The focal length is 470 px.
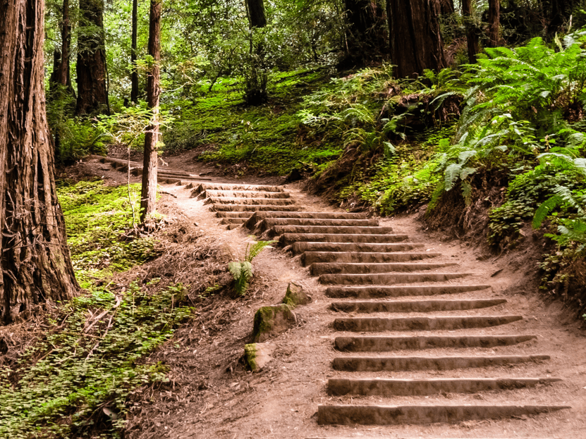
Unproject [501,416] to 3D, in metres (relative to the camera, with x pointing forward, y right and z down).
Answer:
(3.97, 1.76, 1.66)

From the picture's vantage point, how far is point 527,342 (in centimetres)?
491

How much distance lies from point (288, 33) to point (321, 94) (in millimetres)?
6184

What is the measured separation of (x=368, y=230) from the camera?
312 inches

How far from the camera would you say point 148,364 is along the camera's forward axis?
227 inches

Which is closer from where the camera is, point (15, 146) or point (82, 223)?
point (15, 146)

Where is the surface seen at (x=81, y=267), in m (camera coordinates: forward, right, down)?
(8.33, -3.69, 0.84)

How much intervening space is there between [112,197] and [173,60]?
6.05m

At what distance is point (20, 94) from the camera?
6641 millimetres

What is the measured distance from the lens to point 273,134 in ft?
51.4

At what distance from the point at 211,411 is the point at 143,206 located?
5305 millimetres

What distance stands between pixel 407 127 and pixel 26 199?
7.84m

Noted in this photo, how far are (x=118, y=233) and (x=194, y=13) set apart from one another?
12.4 m

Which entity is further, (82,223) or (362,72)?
(362,72)

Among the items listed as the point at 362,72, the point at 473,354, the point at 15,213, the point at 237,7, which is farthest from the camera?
the point at 237,7

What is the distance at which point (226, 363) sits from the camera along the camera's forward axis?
17.7 ft

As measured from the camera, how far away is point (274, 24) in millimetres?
19575

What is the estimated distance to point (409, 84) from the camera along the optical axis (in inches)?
441

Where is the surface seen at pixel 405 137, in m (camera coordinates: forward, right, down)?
(10.87, 2.59, -1.90)

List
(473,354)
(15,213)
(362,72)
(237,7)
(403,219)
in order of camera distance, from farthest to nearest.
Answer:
(237,7), (362,72), (403,219), (15,213), (473,354)

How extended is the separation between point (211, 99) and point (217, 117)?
3.31 metres

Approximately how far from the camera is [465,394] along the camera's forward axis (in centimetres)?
426

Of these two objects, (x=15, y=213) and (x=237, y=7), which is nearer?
(x=15, y=213)
